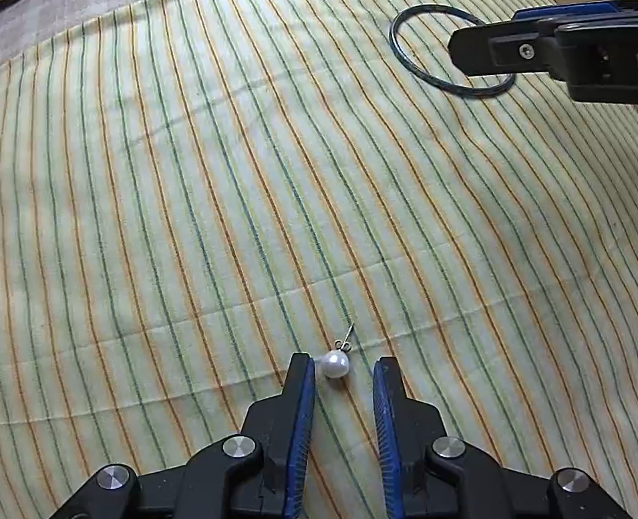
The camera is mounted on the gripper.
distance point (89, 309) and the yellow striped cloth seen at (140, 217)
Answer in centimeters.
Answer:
3.9cm
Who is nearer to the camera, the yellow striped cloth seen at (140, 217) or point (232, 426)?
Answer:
point (232, 426)
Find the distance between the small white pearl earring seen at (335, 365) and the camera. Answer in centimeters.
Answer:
12.5cm
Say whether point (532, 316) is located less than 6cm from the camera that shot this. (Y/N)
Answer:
N
